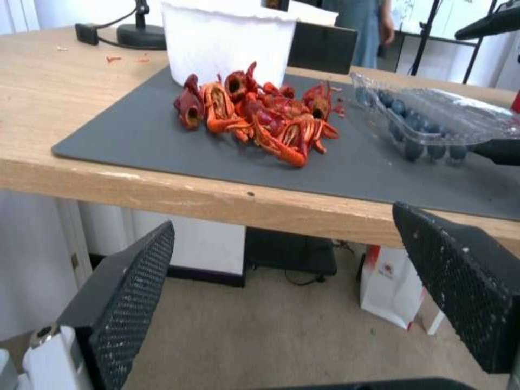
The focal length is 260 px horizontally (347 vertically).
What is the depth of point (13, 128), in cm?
25.7
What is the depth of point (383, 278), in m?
1.095
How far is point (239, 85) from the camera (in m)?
0.333
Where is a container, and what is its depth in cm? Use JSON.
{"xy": [215, 38], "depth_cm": 34.8}
